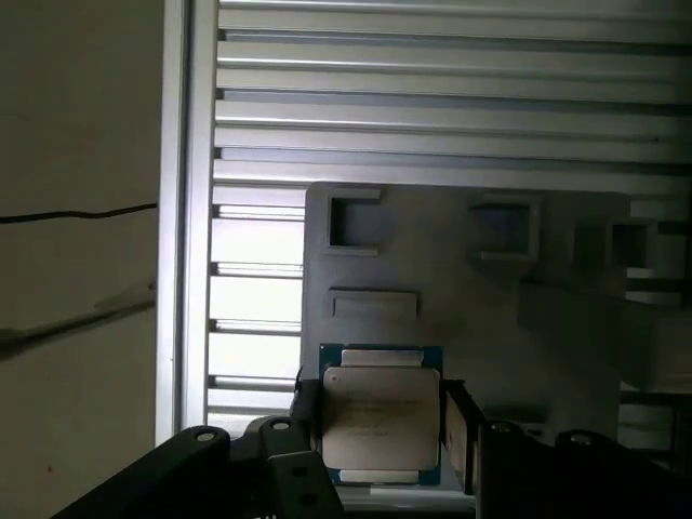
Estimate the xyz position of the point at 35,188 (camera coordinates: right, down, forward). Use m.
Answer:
(-0.810, -0.197, 1.097)

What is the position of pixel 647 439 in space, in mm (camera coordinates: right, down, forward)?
(209, 122, 294)

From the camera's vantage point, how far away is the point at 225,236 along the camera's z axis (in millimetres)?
293

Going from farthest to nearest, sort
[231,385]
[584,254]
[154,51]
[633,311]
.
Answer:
1. [154,51]
2. [231,385]
3. [584,254]
4. [633,311]

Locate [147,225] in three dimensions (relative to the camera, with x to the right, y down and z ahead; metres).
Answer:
(-0.516, -0.102, 1.100)

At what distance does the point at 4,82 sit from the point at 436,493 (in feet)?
4.53

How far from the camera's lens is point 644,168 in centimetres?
28.6

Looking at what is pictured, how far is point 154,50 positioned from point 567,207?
1139 millimetres

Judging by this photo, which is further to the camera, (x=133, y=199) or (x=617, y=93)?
(x=133, y=199)

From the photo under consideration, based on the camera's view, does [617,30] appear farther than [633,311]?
Yes

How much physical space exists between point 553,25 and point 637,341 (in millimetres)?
228

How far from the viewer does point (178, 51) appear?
28.4 cm

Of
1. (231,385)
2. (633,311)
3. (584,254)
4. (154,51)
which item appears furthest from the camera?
(154,51)

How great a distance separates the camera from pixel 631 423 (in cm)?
29.4

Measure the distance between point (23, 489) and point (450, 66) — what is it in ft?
4.90

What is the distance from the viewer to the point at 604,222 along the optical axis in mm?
247

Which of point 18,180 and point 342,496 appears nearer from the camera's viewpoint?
point 342,496

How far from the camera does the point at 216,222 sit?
0.958 feet

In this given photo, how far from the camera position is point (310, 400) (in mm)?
141

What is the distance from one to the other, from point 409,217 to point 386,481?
172mm

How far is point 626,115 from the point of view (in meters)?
0.28

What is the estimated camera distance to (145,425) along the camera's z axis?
1128 mm

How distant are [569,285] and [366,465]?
0.20m
